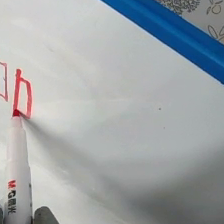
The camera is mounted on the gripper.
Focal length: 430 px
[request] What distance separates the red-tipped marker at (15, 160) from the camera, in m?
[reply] The red-tipped marker at (15, 160) lies at roughly 0.16 metres from the camera.
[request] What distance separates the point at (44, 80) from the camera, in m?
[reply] The point at (44, 80) lies at roughly 0.16 metres from the camera.
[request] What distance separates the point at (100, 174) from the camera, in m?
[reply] The point at (100, 174) lies at roughly 0.17 metres from the camera.
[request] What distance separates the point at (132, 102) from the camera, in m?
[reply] The point at (132, 102) lies at roughly 0.13 metres from the camera.
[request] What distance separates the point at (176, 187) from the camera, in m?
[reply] The point at (176, 187) lies at roughly 0.14 metres from the camera.
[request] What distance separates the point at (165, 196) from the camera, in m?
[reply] The point at (165, 196) lies at roughly 0.15 metres from the camera.
